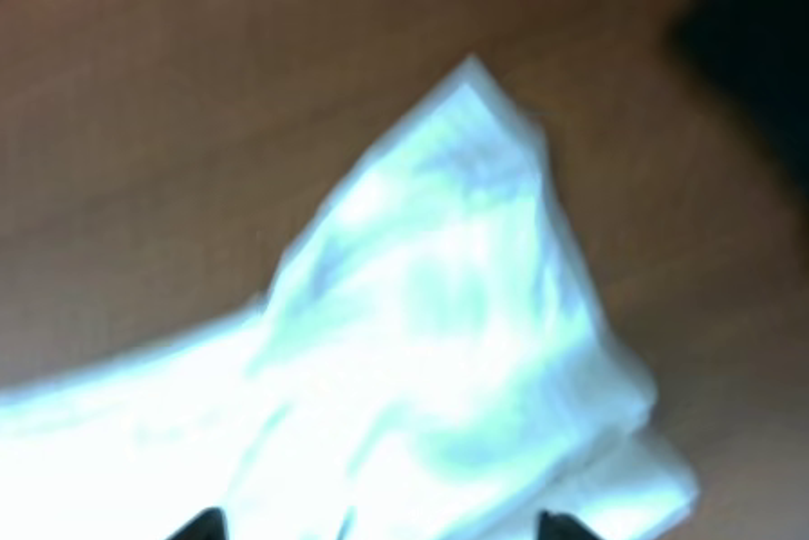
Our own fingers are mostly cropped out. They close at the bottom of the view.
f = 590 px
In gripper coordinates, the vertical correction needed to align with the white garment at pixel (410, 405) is 46 millimetres down.
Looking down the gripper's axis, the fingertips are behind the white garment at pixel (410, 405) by 112 millimetres.
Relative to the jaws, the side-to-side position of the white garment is 5 millimetres right.
